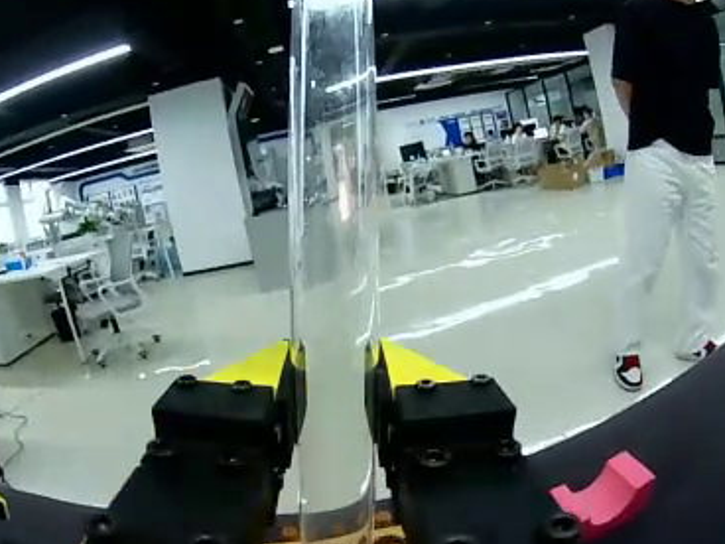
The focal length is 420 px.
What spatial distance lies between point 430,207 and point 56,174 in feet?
18.433

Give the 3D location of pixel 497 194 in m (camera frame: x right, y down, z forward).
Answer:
(1.979, -1.086, 5.798)

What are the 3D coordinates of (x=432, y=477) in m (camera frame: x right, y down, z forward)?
(0.014, 0.041, 0.074)

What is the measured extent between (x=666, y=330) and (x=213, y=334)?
2.937 m

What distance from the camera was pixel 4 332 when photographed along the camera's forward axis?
2.537m

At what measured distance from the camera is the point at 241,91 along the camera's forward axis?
482.7cm

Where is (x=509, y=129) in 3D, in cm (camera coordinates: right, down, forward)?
(210.6, -195.3, 539.6)

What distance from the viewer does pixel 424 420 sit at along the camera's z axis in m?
0.085

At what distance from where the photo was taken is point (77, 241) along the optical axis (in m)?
3.557

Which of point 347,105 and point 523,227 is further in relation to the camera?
point 523,227

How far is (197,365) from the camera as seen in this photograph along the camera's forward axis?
2.496 m

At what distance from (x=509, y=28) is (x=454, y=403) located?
574.1 centimetres

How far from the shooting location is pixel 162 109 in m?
4.474

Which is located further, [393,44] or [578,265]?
[393,44]

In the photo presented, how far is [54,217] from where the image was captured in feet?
11.775

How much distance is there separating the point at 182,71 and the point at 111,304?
300.7cm

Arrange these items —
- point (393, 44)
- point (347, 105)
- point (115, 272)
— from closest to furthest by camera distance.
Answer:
point (347, 105) → point (115, 272) → point (393, 44)

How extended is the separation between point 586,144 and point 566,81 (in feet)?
3.330

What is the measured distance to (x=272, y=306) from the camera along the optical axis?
136.08 inches

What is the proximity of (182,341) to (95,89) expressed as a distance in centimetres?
344.1

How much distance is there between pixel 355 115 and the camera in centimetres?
9.9

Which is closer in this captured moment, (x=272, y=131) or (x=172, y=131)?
(x=172, y=131)

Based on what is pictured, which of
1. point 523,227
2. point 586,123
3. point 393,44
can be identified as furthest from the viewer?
point 586,123
